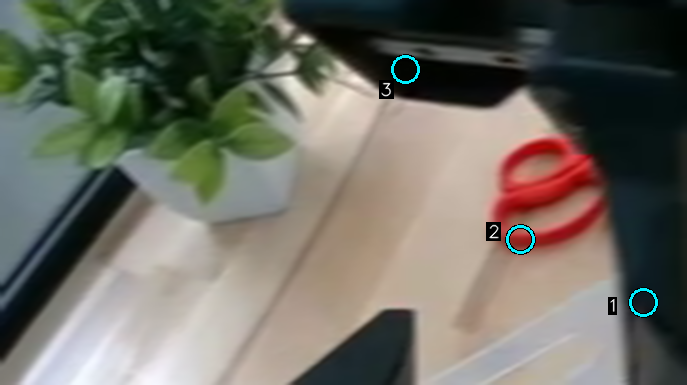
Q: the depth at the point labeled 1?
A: about 15.2 cm
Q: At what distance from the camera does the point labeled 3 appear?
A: about 21.0 cm
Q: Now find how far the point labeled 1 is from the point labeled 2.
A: about 20.9 cm
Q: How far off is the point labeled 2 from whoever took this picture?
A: about 36.0 cm
